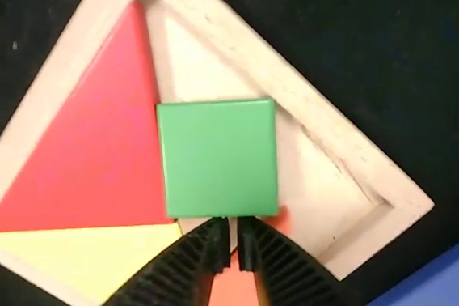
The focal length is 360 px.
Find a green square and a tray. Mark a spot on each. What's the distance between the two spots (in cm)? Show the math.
Green square: pixel (219, 159), depth ≈ 11.3 cm
Tray: pixel (322, 118), depth ≈ 11.2 cm
Gap in the image plane ≈ 3.4 cm
Depth gap = 11.3 - 11.2 = 0.1 cm
Total distance = √(gap in the image plane² + depth gap²) = √(3.4² + 0.1²) = 3.4 cm
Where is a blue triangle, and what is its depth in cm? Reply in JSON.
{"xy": [447, 288], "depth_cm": 13.4}
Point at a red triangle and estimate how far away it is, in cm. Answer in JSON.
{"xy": [88, 143], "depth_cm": 11.5}
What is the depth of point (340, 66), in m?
0.111
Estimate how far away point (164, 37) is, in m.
0.107
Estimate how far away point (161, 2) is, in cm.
10.2
